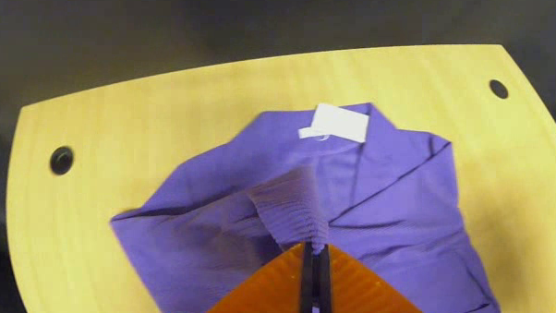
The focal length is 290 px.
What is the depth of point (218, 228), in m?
0.333
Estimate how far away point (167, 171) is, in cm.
39.2
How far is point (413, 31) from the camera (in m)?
0.521
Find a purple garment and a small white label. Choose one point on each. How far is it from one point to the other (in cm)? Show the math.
Purple garment: at (210, 229), depth ≈ 33.2 cm
Small white label: at (341, 123), depth ≈ 45.2 cm
Gap across the image ≈ 22.8 cm
Depth gap = 45.2 - 33.2 = 12.0 cm
Straight-line distance = √(gap across the image² + depth gap²) = √(22.8² + 12.0²) = 25.8 cm
